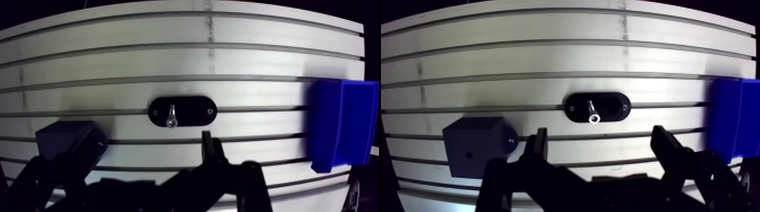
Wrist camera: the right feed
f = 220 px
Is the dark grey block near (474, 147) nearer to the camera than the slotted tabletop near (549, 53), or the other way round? the dark grey block
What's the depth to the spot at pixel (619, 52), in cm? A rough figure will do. 32 centimetres
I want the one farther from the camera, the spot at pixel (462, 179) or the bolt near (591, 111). the spot at pixel (462, 179)
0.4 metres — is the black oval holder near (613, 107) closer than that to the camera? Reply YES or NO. YES
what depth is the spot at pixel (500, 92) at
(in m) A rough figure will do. 0.33 metres
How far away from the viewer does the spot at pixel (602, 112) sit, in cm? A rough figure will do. 31 centimetres
